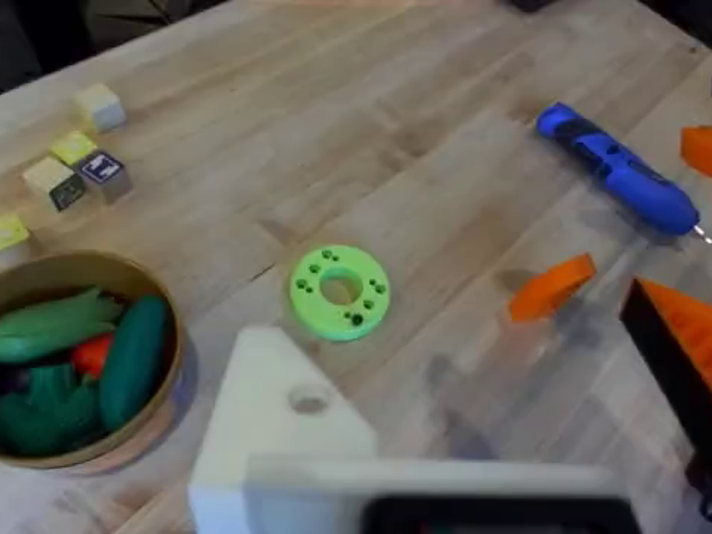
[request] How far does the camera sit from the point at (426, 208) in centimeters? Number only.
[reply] 55.7
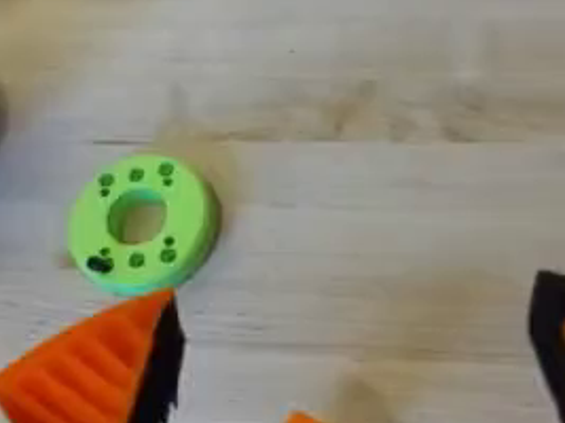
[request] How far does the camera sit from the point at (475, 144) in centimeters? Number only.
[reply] 46.9
